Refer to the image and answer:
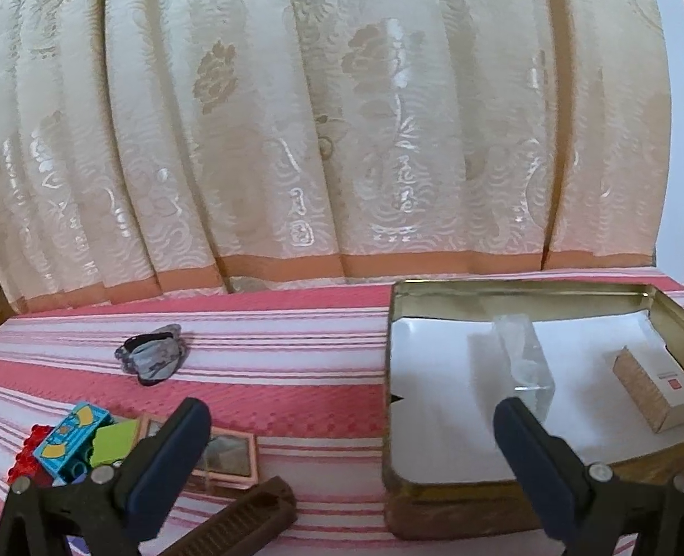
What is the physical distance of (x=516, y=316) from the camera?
0.205 metres

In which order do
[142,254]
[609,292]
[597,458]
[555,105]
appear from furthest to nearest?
[142,254] → [555,105] → [609,292] → [597,458]

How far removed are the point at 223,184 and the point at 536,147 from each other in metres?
0.376

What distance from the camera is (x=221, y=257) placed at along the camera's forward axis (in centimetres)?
41.8

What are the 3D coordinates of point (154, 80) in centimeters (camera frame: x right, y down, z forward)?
(-20.9, -22.5, 29.2)

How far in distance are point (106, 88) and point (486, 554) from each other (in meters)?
0.534

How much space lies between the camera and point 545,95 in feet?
1.005

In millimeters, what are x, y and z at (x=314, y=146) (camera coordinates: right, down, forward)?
(-29, -141, 346)

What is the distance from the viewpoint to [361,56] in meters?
0.307

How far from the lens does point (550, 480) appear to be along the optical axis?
6.1 centimetres

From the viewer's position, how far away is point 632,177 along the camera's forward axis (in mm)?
343

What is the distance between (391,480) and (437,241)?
1.052 feet

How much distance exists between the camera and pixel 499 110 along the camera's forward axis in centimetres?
33.0

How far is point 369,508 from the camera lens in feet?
0.499

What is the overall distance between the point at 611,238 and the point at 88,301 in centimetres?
79.9

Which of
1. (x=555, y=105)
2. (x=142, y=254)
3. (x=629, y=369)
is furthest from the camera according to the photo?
(x=142, y=254)

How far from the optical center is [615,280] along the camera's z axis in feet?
1.230

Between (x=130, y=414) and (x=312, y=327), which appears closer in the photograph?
(x=130, y=414)

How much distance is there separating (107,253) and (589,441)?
0.545 metres

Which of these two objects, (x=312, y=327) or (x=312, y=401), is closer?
(x=312, y=401)

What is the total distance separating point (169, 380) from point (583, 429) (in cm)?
32.7

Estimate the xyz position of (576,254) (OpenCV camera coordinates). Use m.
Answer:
(0.332, -0.040, 0.403)

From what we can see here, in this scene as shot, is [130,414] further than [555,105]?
No
